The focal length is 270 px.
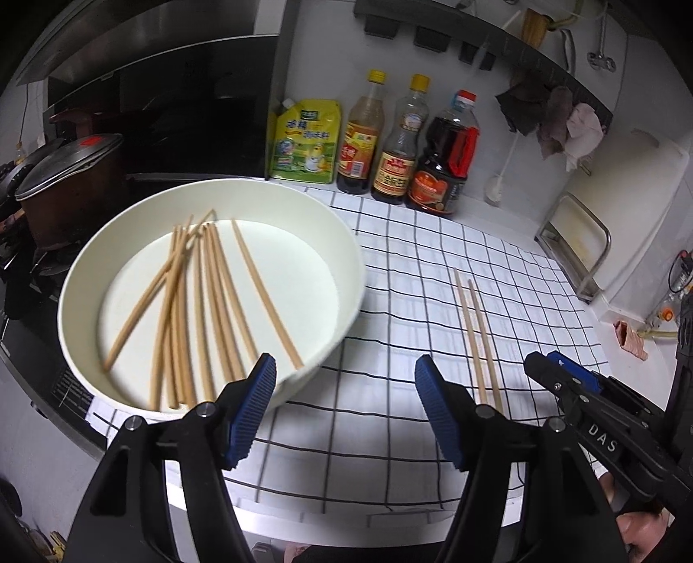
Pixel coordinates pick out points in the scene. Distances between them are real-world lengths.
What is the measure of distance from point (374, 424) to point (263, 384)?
13.7 centimetres

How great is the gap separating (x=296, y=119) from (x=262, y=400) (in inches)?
20.16

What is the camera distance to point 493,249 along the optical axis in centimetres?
42.7

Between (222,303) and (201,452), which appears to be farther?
(222,303)

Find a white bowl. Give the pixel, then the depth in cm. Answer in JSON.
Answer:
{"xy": [342, 243], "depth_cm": 25.7}

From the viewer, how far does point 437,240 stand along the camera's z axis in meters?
0.417

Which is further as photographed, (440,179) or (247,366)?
(440,179)

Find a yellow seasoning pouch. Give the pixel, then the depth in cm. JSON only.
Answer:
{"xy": [303, 143], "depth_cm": 46.0}

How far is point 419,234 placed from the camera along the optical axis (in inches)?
16.36

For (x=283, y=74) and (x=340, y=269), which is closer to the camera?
(x=340, y=269)

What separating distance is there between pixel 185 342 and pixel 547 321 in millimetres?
487

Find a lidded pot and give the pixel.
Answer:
(69, 173)

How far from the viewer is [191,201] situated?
0.284m

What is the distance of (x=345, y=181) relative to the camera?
0.474 meters

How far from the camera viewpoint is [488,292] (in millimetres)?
357

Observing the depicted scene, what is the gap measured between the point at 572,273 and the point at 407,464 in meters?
0.568

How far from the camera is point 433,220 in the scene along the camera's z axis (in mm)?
432

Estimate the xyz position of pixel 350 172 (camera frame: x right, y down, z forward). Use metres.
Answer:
(0.009, -0.219, 0.454)

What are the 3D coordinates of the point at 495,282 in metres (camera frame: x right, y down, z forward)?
(0.241, -0.014, 0.379)

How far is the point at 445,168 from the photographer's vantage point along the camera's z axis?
0.410m
